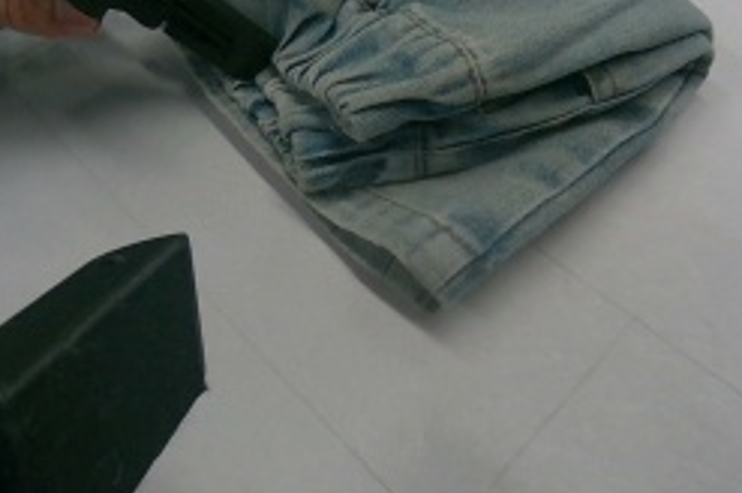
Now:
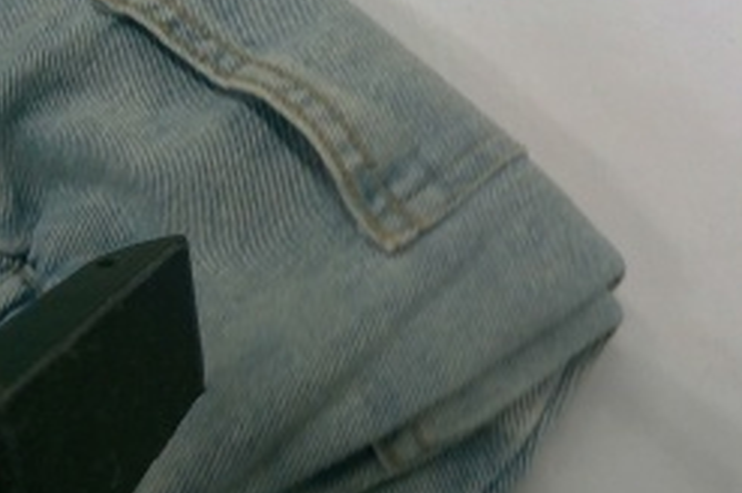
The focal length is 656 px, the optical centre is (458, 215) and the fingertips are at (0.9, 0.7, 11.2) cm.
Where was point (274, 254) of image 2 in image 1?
[523, 5]
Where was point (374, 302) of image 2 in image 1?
[591, 11]
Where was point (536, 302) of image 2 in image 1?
[675, 18]
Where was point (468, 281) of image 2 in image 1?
[641, 5]
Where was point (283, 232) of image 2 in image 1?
out of view
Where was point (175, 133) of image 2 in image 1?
out of view
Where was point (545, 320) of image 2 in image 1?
[680, 26]
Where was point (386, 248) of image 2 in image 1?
out of view
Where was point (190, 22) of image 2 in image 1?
out of view
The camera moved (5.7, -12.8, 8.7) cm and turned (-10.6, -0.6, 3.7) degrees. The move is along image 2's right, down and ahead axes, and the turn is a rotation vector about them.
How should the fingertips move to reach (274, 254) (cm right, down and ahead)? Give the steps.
Match in image 1: (523, 5)
Lens distortion: small
Without the rotation = (523, 5) rotated by (10.6, 0.6, -3.7) degrees = (517, -144)
Disparity in y = -144 − 254 = -398 px
Pixels from centre = -144 − 215 = -359 px
Depth = (focal length × move down − pixels from centre × move ahead) ÷ disparity = (656 × (-12.8) − (-359) × 8.7) ÷ (-398) = (-8396.8 − (-3123.3)) ÷ (-398) = -5273.5 ÷ (-398) = 13.2 cm
Right of the camera = (x − centre x) × depth ÷ focal length = (274 − 458) × 13.2 ÷ 656 = -3.7 cm
Down from the camera = (y − centre y) × depth ÷ focal length = (254 − 215) × 13.2 ÷ 656 = 0.8 cm
Offset = (right, down, depth) − fingertips = (-3.7, 0.8, 13.2) − (0.9, 0.7, 11.2) = (-4.6, 0.1, 2.0) cm
Between the fingers? no
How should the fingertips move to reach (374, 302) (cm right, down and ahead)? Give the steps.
Match in image 1: (591, 11)
Lens distortion: small
Without the rotation = (591, 11) rotated by (10.6, 0.6, -3.7) degrees = (591, -142)
Disparity in y = -142 − 302 = -444 px
Pixels from centre = -142 − 215 = -357 px
Depth = (focal length × move down − pixels from centre × move ahead) ÷ disparity = (656 × (-12.8) − (-357) × 8.7) ÷ (-444) = (-8396.8 − (-3105.9)) ÷ (-444) = -5290.9 ÷ (-444) = 11.9 cm
Right of the camera = (x − centre x) × depth ÷ focal length = (374 − 458) × 11.9 ÷ 656 = -1.5 cm
Down from the camera = (y − centre y) × depth ÷ focal length = (302 − 215) × 11.9 ÷ 656 = 1.6 cm
Offset = (right, down, depth) − fingertips = (-1.5, 1.6, 11.9) − (0.9, 0.7, 11.2) = (-2.4, 0.9, 0.7) cm
Between the fingers? maybe
